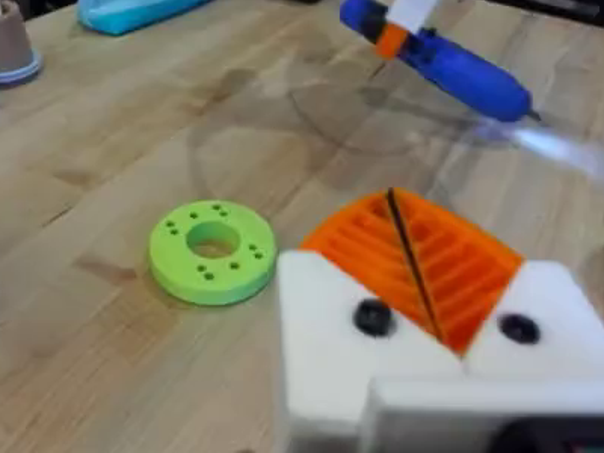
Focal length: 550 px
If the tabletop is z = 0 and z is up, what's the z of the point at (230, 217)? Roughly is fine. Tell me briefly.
Relative to the tabletop, the height of the point at (230, 217) is 0.02 meters.
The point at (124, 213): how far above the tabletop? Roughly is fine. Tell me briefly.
Measured up from the tabletop, the point at (124, 213) is at 0.00 meters.
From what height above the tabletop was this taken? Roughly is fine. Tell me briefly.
The lens's height over the tabletop is 0.29 meters.
